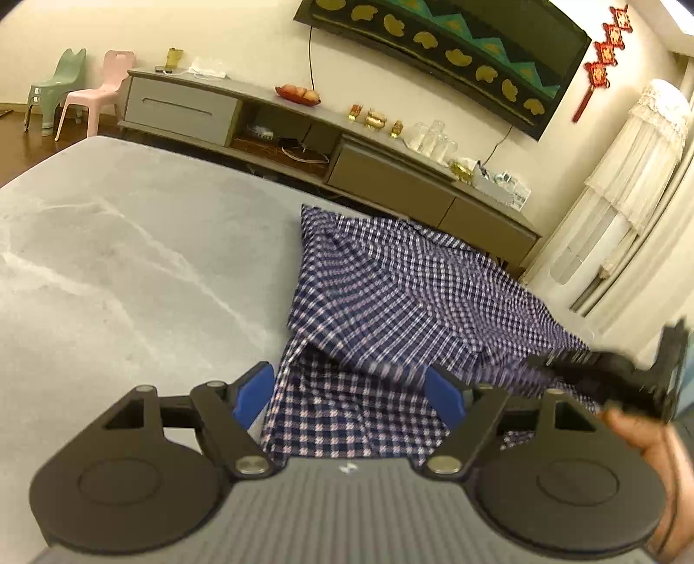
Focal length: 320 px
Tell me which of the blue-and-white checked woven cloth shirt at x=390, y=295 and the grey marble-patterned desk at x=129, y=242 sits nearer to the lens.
grey marble-patterned desk

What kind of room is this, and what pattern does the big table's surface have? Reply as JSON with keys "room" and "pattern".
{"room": "living room", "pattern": "marble"}

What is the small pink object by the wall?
a small chair

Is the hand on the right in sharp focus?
No, the hand at the right edge looks blurry.

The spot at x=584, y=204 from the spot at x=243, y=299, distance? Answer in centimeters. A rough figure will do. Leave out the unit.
197

